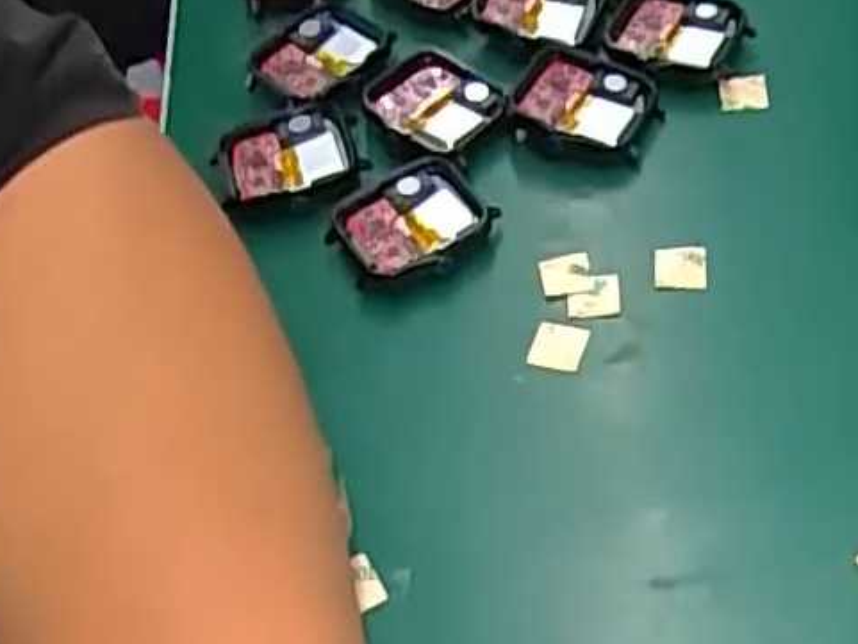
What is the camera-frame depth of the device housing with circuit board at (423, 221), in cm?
35.2
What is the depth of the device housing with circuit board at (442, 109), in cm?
37.6
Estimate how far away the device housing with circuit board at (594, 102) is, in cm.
37.1
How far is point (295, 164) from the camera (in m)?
0.366
